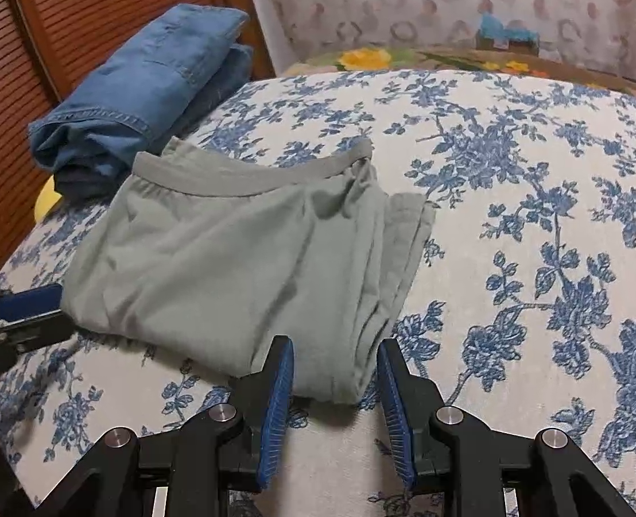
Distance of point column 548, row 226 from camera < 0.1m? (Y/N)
N
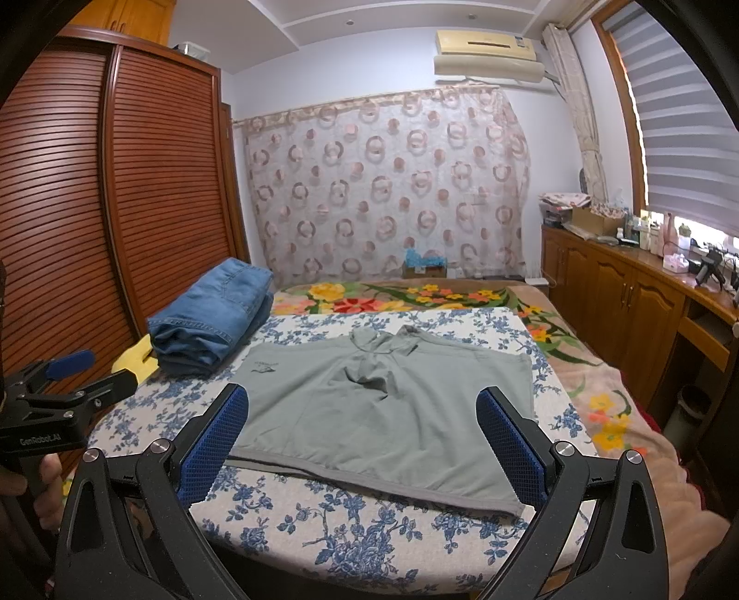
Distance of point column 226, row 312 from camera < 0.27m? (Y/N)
N
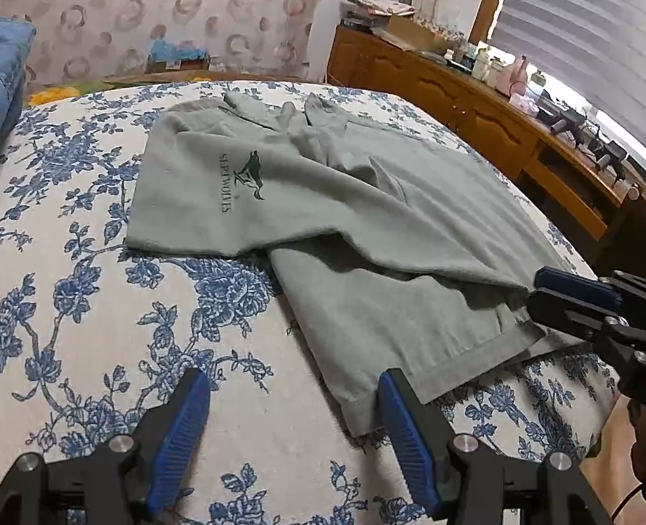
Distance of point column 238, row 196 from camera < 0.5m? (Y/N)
Y
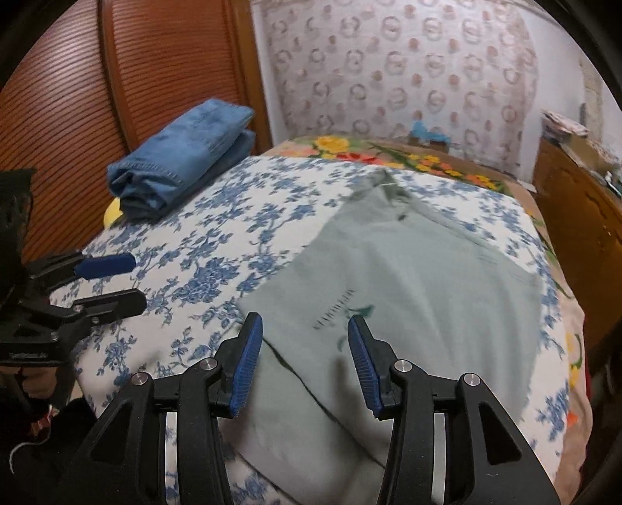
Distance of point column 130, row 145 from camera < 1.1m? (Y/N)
Y
